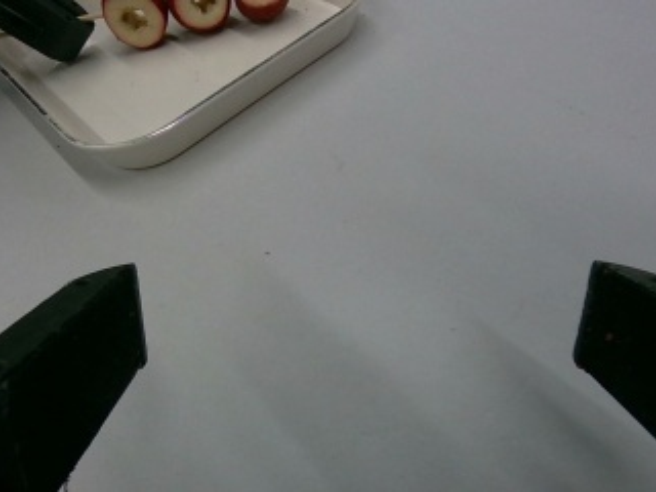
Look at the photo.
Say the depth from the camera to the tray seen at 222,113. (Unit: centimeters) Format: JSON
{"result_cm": 17.4}
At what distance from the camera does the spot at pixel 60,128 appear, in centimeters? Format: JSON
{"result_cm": 16.5}
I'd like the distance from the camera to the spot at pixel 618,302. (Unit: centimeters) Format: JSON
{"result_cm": 7.9}
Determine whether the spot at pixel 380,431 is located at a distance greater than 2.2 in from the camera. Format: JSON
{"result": true}
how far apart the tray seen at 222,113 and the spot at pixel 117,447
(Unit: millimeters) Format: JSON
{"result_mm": 121}
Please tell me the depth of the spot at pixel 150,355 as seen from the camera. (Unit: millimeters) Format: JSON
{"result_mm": 128}
